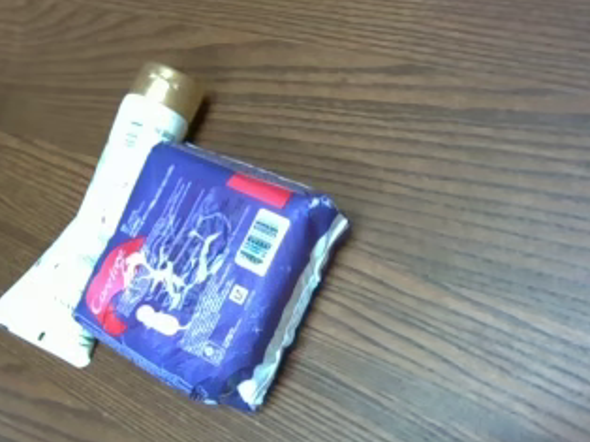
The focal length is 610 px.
Estimate the distance between the camera and the white barcode at [269, 224]. -> 326 millimeters
Estimate the distance between the camera and the purple packet at [207, 273]. -> 336 millimeters
Estimate the distance between the camera and the white tube at [32, 311]. -> 416 millimeters
Check whether the purple packet at [207, 273] measures more than 48 millimeters from side to side. -> yes
The purple packet at [207, 273] is how far from the white tube at [32, 311]? -> 147 millimeters
